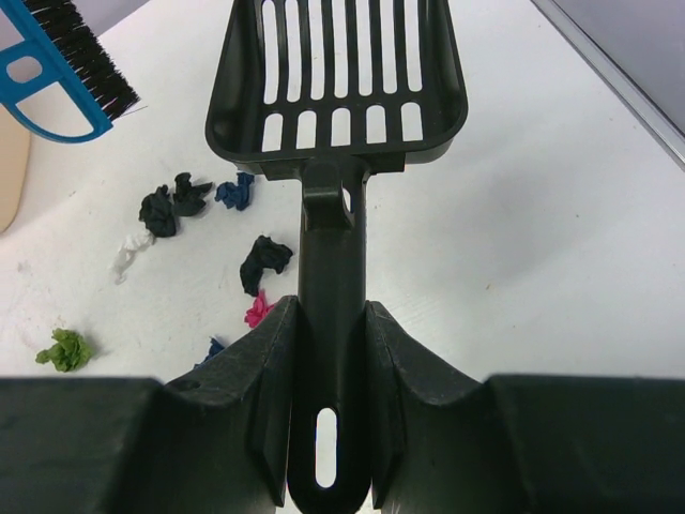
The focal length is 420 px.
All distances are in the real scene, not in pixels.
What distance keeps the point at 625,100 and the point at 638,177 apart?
7.0 cm

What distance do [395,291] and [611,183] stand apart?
191 mm

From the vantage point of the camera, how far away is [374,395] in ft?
0.34

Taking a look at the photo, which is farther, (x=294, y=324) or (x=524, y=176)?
(x=524, y=176)

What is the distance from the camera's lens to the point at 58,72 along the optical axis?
266mm

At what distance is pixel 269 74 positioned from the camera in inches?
7.84

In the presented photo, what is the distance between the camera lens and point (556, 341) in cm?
31.4

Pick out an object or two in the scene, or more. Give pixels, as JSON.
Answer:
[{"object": "black scoop", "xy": [337, 86]}]

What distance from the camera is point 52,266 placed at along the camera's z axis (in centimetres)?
47.8

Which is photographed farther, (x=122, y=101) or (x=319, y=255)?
(x=122, y=101)

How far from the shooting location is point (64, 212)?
0.49m

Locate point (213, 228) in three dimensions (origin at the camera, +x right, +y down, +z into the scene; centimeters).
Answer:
(-12.8, -2.7, 42.6)

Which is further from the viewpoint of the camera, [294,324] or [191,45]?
[191,45]

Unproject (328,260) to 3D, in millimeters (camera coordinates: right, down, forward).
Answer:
(-4, 2, 132)

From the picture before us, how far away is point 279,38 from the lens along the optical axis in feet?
0.63

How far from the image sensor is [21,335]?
46.6 centimetres

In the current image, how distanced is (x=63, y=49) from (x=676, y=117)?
45.3 centimetres

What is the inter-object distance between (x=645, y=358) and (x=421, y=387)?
0.30 metres
